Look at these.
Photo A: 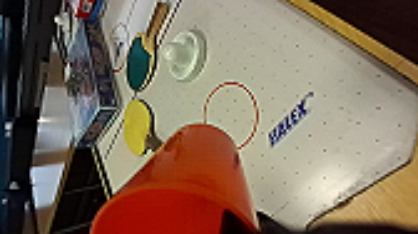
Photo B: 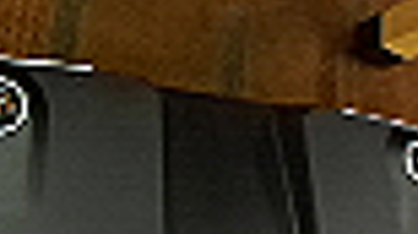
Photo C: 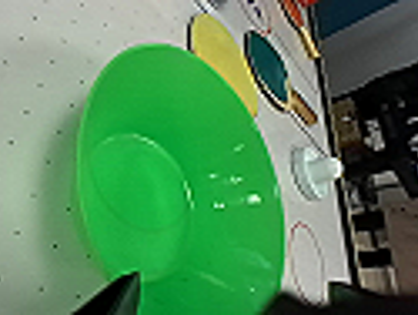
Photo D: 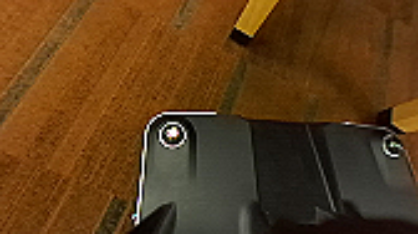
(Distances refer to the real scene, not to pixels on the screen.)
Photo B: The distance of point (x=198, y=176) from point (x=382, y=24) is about 68cm.
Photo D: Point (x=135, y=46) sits 83cm from the camera.
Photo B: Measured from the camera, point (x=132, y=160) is 49cm away.
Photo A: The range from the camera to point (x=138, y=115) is 65cm.
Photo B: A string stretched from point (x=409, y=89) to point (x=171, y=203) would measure 83cm.
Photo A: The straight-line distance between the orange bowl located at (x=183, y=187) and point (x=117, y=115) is 73cm.
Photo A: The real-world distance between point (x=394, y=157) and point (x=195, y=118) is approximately 33cm.
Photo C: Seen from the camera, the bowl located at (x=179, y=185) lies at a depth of 28cm.
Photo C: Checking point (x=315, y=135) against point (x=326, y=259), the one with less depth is point (x=326, y=259).
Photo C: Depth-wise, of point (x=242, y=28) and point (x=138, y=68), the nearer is point (x=138, y=68).
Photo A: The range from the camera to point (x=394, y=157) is 24cm.
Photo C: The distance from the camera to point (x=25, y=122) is 19cm.
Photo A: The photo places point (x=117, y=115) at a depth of 76cm.
